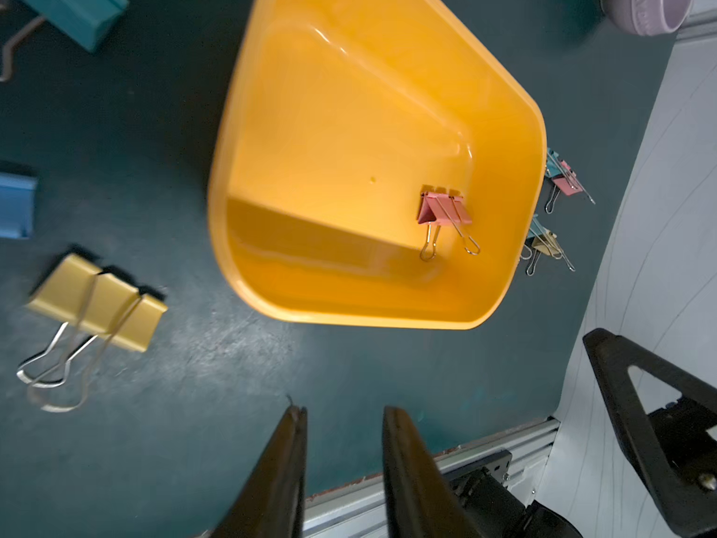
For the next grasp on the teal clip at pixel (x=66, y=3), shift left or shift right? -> From what I can see, left.
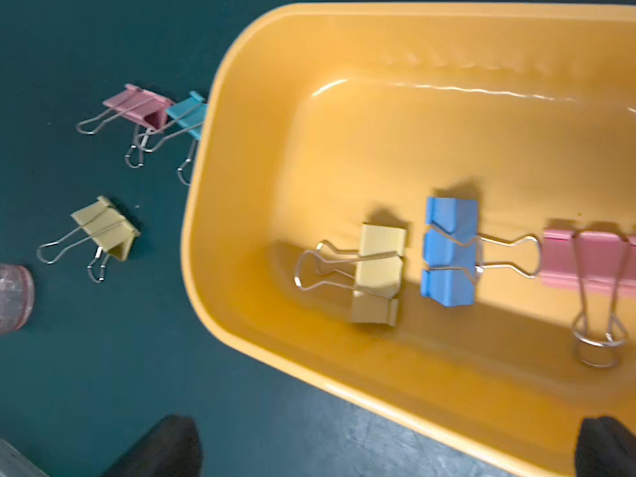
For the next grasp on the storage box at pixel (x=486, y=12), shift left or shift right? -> From what I can see, right.
